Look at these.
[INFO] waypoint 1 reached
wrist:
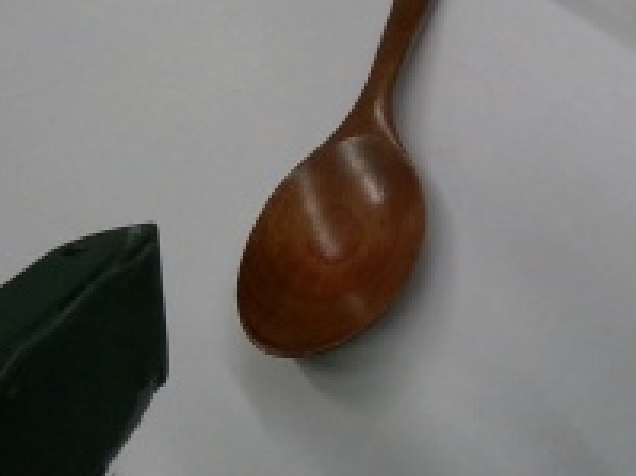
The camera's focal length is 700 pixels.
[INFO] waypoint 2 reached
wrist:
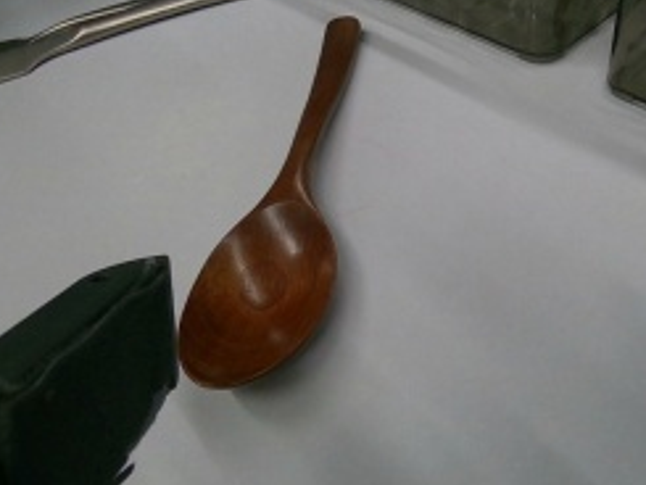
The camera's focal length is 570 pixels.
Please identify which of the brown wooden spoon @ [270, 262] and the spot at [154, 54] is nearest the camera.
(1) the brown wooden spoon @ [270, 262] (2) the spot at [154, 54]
(1)
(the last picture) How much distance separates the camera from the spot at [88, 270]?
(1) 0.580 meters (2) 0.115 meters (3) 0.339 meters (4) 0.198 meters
(4)
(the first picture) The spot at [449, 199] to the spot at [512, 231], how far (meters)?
0.019 meters
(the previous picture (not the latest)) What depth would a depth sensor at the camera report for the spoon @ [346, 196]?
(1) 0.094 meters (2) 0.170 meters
(2)
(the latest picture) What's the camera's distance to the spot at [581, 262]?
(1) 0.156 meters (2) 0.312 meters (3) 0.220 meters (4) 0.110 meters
(1)
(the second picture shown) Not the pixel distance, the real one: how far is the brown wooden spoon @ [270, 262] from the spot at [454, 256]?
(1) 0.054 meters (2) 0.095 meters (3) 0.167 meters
(1)
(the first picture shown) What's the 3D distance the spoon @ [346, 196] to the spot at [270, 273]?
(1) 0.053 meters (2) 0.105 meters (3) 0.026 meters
(3)
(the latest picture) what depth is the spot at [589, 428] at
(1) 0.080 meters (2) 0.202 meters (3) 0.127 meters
(3)
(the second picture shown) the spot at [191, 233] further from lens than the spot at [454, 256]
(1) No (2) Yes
(2)
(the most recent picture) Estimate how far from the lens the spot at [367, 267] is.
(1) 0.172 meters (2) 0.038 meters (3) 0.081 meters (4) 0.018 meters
(1)
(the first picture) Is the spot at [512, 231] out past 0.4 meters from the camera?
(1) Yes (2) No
(2)
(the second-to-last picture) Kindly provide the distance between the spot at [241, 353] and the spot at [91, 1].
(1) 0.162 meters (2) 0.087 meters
(1)
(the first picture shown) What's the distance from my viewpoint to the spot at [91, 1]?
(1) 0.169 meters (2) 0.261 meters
(2)
